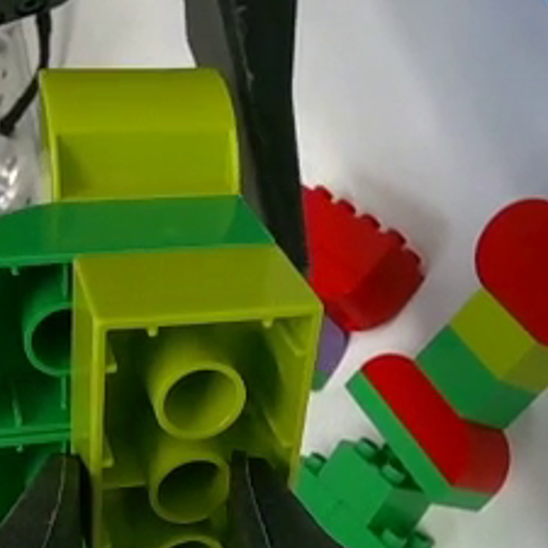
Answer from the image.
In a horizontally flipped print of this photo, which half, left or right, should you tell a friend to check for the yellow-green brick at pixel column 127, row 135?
right
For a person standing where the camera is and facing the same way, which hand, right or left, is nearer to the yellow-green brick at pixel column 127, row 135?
left
